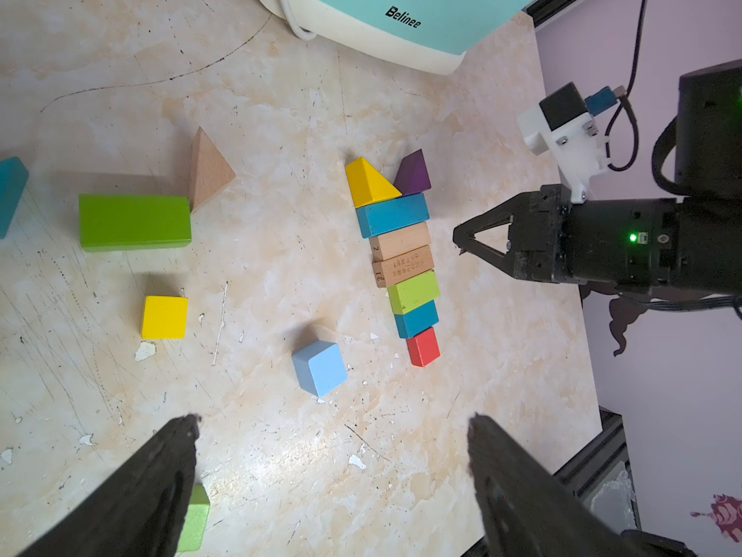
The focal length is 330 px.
How far must you still advance to be level with the green bar at x=125, y=223? Measure in cm. Tell me briefly.
12.2 cm forward.
Lining up with the green bar at x=125, y=223 — what's the left/right and up/down move for the gripper? Measure in cm. Tell me briefly.
Roughly 12.2 cm to the left and 1.2 cm up.
How far does the light blue cube at x=317, y=362 sit to either side of the jaws? Measure in cm. Tell me briefly.
That's 0.6 cm to the left.
Compute the distance from the fingertips to the yellow cube at x=164, y=310. Measure in cm. Tell me briefly.
My estimate: 15.3 cm.
How far does the light blue cube at x=317, y=362 lie from the point of view of this shot? Measure in cm. Tell me briefly.
I'd estimate 25.6 cm.
